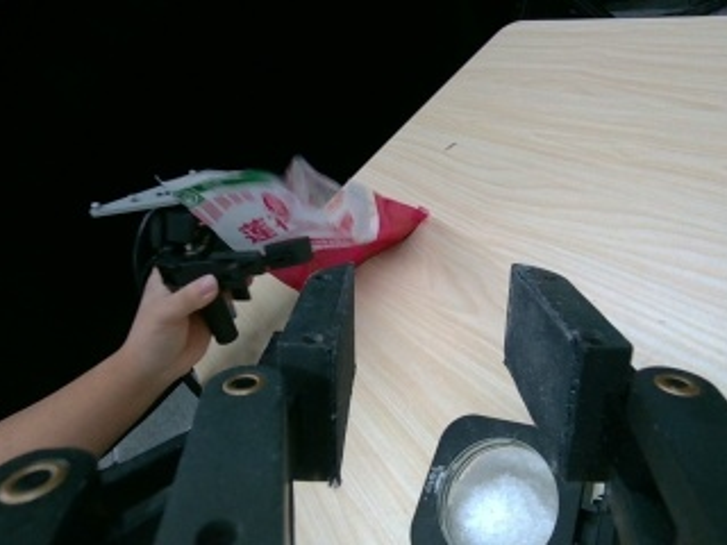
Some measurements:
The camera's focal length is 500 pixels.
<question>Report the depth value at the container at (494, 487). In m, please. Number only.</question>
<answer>0.226</answer>
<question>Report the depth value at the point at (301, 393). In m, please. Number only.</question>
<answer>0.074</answer>
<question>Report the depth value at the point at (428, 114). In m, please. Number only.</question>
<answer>0.617</answer>
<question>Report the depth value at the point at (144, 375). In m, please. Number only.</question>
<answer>0.446</answer>
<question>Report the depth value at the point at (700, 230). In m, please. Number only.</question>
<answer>0.321</answer>
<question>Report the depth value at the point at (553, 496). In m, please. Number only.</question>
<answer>0.206</answer>
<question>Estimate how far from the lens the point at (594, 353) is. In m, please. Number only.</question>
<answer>0.070</answer>
